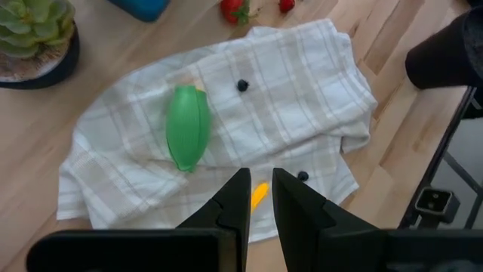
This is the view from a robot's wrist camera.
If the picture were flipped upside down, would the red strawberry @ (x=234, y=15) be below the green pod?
yes
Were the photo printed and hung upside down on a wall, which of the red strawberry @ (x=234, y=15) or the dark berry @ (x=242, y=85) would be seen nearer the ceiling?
the dark berry
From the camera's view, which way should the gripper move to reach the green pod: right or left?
left
